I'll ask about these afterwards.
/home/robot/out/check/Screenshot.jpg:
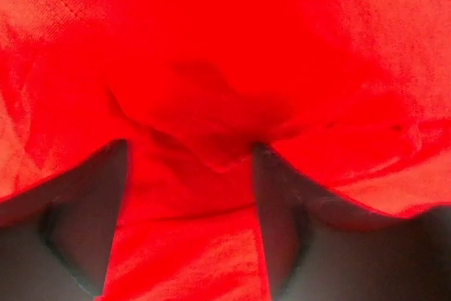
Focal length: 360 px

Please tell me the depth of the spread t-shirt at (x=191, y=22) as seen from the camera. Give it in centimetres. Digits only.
13.2

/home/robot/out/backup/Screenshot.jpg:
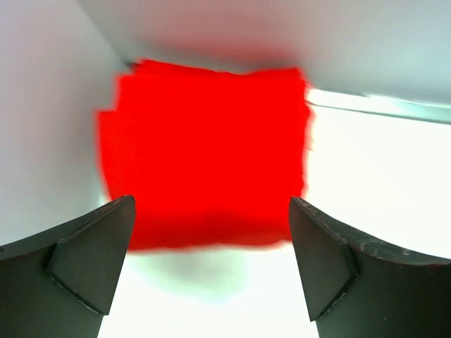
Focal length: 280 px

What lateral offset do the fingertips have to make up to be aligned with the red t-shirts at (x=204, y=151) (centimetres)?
1.4 left

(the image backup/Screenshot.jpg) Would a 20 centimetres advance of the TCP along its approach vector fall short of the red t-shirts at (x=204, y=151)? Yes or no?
no

